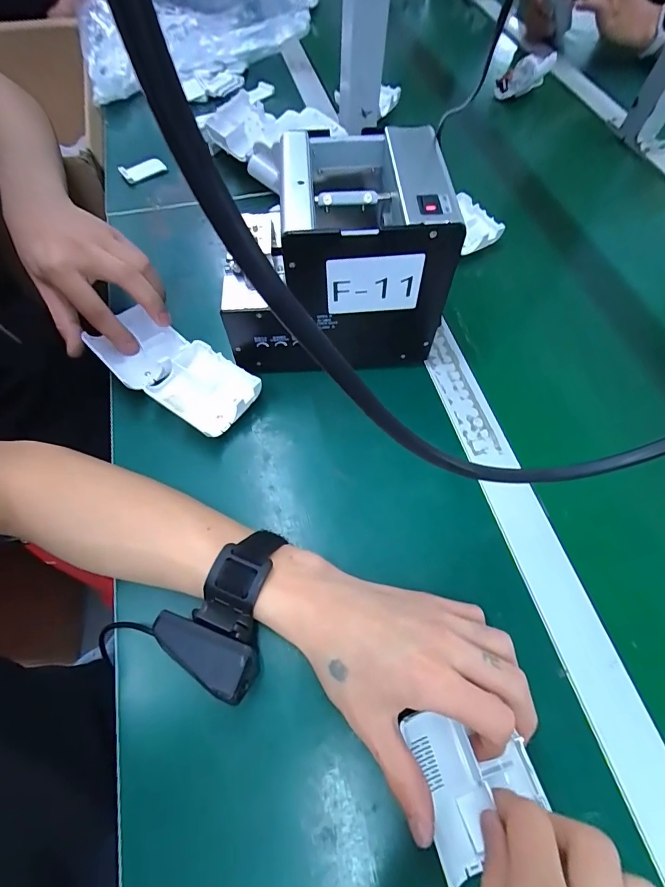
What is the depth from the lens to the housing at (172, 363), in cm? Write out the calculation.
Edges: (83, 332), (233, 423)
Real size across the line of sight ≈ 16.3 cm
Size in pixels = √((233 - 83)² + (423 - 332)²) = 175 px
Focal length ≈ 410 px
Distance from the camera = focal length · real size / size in pixels = 410 · 16.3 / 175 = 38.2 cm
